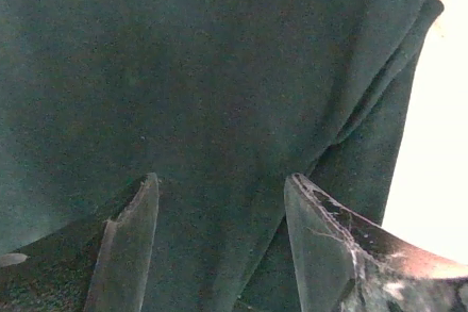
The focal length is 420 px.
Q: How far do I shift left or right to line up with the black cloth at pixel (214, 31) (m)?
A: 0.003m to the left
Q: Along the gripper's pointing direction, how far is the fingertip plane from the black cloth at pixel (214, 31)?
A: 0.071m
B: 0.040m
C: 0.022m
D: 0.013m
A: B
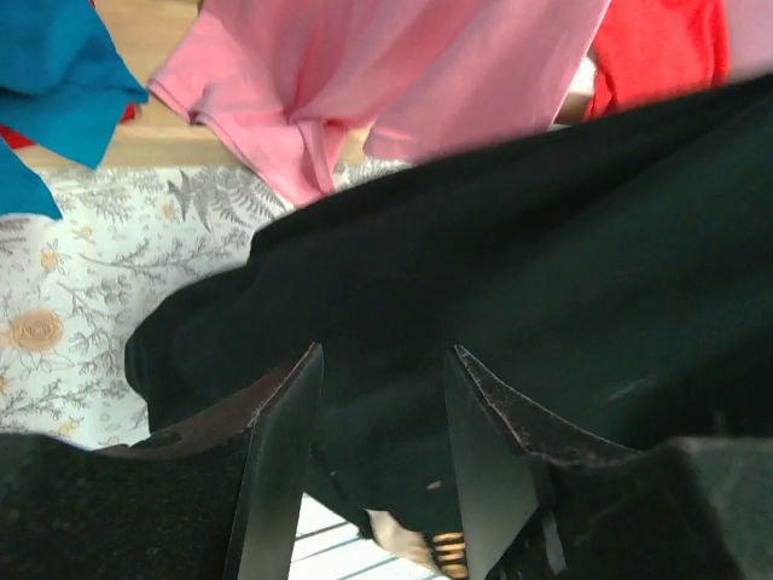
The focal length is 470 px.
Q: How far do I shift left or right to line up with the cloth at pixel (441, 77)?
A: 0.042m to the right
B: 0.042m to the left
A: A
Q: Along the gripper's pointing direction, how far is the fingertip plane from the cloth at pixel (441, 77)?
A: 0.125m
B: 0.258m
A: B
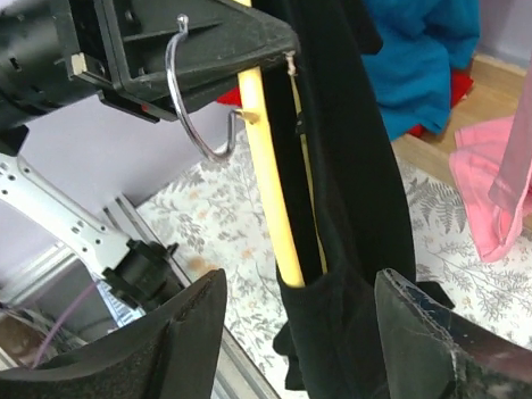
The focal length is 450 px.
Q: How far do I shift left or right to line up with the curved metal hook at pixel (171, 68)?
A: 0.061m to the right
B: 0.061m to the left
A: B
Q: Along the gripper's pointing direction, how far is the fingertip plane from the curved metal hook at pixel (171, 68)?
A: 0.055m
B: 0.103m
A: B
